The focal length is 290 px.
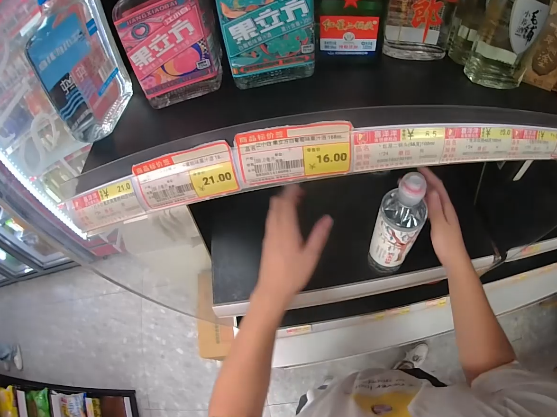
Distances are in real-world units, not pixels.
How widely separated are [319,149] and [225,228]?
42.1 cm

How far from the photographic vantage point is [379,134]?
0.554ft

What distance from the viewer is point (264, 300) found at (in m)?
0.376

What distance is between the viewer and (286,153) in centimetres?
17.6

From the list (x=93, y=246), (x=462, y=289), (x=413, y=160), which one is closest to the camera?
(x=413, y=160)

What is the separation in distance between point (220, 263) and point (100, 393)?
1836mm

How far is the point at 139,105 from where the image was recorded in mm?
255

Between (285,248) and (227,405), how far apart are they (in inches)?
10.06

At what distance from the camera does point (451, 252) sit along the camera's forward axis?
1.206ft

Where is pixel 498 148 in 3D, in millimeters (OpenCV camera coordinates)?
(159, -52, 167)

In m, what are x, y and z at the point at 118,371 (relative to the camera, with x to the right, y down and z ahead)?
(-1.197, 1.047, 1.582)

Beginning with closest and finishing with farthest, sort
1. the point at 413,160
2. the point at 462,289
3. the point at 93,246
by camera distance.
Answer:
1. the point at 413,160
2. the point at 462,289
3. the point at 93,246

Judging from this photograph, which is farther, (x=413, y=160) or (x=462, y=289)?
(x=462, y=289)

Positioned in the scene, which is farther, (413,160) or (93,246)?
(93,246)

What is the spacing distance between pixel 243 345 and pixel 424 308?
58.1cm

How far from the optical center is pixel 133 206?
0.192 m

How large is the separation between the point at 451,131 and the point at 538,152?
100mm

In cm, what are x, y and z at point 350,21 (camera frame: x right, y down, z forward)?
(4.7, -15.2, 19.3)

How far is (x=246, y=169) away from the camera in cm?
18.0

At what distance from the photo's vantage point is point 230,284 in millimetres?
513

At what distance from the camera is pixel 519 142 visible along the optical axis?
0.535ft

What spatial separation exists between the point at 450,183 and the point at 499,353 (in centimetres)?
36.0
